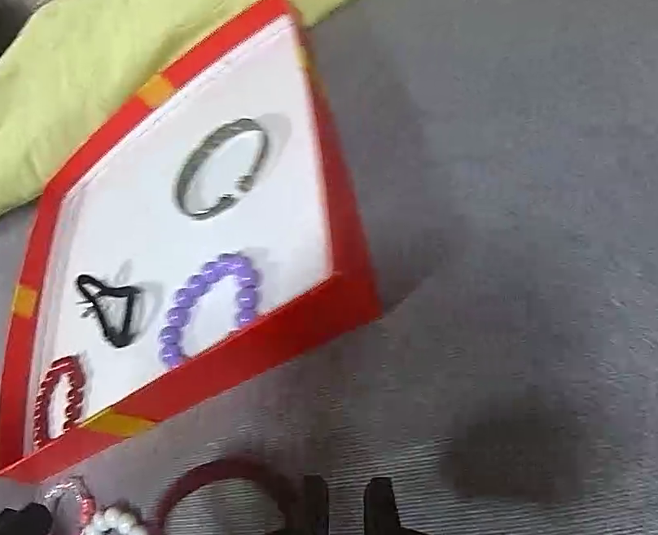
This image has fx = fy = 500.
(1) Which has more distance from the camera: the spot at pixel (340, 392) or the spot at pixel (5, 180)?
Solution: the spot at pixel (5, 180)
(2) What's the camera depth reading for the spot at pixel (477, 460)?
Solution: 0.129 meters
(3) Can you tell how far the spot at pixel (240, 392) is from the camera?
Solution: 0.189 meters
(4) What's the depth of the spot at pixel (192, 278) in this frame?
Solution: 0.223 meters
